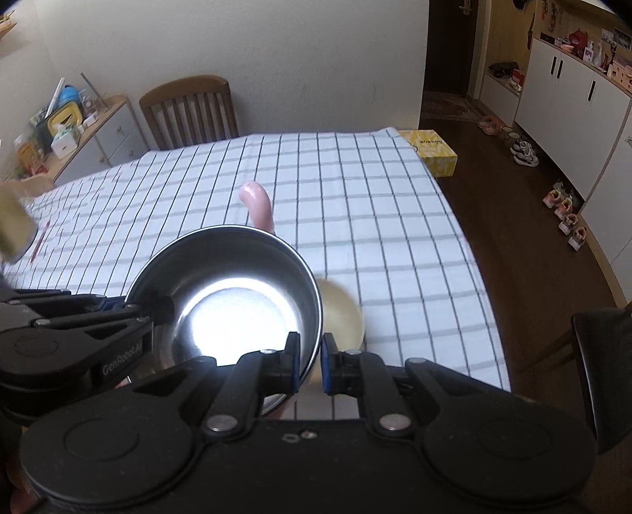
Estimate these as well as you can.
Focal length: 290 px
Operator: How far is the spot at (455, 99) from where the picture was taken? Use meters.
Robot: 2.262 m
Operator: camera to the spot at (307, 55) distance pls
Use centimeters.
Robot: 90.3 cm
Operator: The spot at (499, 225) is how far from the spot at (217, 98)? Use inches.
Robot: 58.0 in
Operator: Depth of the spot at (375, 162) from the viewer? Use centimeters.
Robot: 49.1 cm
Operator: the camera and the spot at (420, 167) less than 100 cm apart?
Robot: yes
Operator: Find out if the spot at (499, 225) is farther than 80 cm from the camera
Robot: yes
